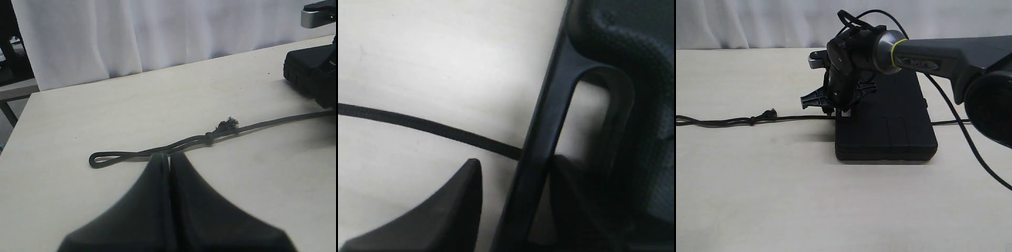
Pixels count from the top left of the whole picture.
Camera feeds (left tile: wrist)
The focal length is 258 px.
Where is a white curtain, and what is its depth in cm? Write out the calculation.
Pixel: (158, 32)
Edges: (24, 45), (275, 45)
Apparent size = 275 - 24 = 251 px
Actual size ≈ 65.1 cm
Depth = focal length · actual size / apparent size = 258 · 65.1 / 251 = 66.9 cm
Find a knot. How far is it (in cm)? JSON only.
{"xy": [209, 138], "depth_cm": 41.2}
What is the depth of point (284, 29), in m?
0.73
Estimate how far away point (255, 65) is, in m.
0.64
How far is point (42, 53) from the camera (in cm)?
60.9
